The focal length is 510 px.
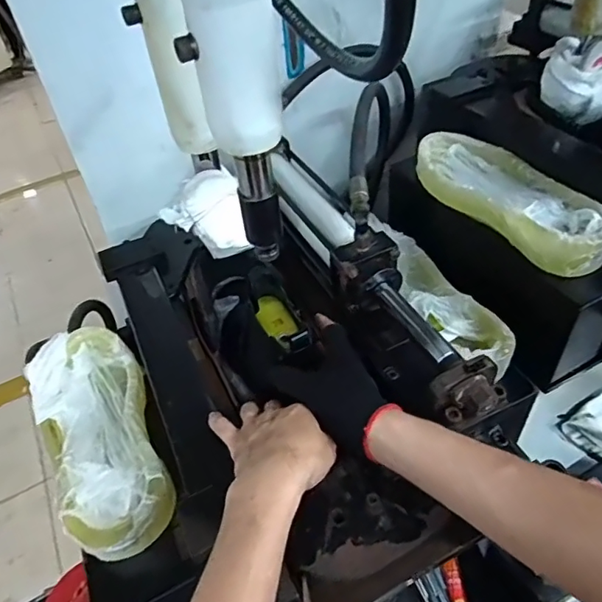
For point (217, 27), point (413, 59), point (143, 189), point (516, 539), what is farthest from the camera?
point (413, 59)

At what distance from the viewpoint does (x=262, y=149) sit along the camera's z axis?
1.265 ft

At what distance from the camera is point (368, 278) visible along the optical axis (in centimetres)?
56.0

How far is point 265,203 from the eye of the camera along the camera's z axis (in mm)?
432

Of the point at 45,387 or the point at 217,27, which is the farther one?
the point at 45,387

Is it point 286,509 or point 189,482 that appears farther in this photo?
point 189,482

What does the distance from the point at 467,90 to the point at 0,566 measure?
1736 mm

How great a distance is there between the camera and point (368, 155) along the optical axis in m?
0.865

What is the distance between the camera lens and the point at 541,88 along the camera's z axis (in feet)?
2.459

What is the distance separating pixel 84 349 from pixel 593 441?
2.420 feet

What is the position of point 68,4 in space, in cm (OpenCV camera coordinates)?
(-28.8, -36.6, 61.0)

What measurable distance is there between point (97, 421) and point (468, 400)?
1.311 feet

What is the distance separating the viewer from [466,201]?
0.655 metres

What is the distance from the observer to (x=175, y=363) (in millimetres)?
588

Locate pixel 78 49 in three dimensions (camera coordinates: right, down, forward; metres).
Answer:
(-0.290, -0.327, 0.645)

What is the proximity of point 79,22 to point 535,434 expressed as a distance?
88.8 centimetres

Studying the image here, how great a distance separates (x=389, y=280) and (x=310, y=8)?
17.74 inches

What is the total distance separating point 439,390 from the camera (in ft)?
1.510

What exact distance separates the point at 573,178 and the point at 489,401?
0.345 metres

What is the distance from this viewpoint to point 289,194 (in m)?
0.660

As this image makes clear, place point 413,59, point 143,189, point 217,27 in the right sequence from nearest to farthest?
1. point 217,27
2. point 143,189
3. point 413,59

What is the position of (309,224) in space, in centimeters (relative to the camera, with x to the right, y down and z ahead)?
(1.0, -9.4, 61.6)

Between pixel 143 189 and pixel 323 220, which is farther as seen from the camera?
pixel 143 189
